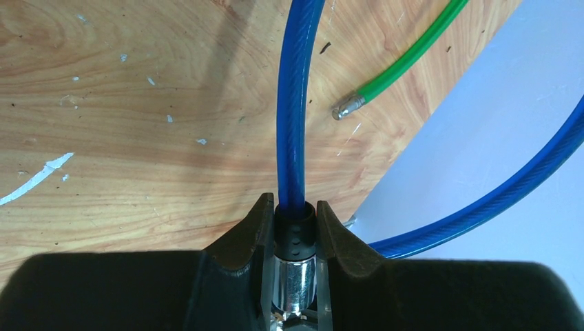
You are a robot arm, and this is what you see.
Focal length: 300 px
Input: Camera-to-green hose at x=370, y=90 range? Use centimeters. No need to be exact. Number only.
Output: 25
